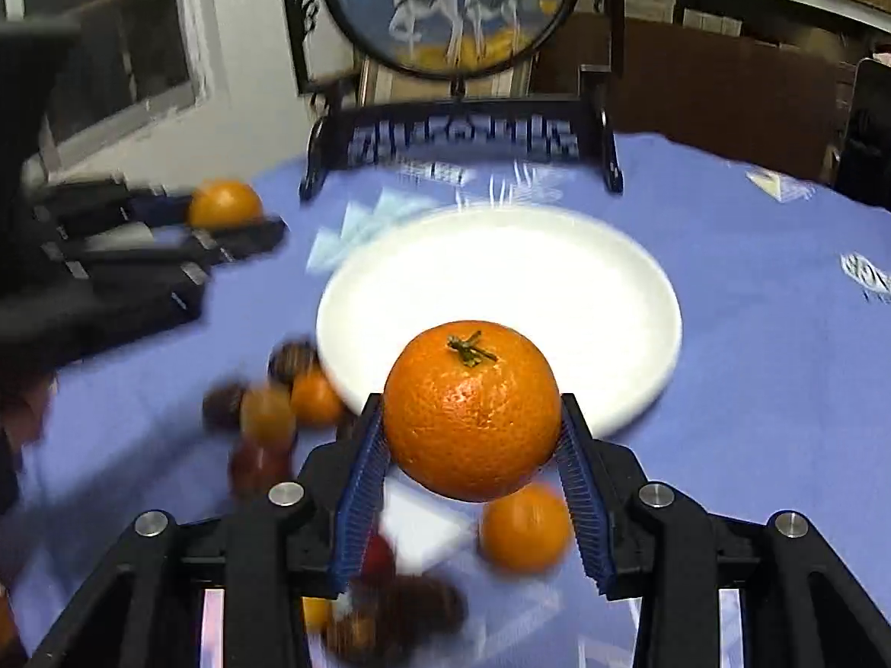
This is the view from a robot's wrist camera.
1. How wide is the mandarin located at x=472, y=395 from the gripper's point of view?
4.0 cm
2. In this image, which is closer: the white oval plate or the mandarin located at x=472, y=395?
the mandarin
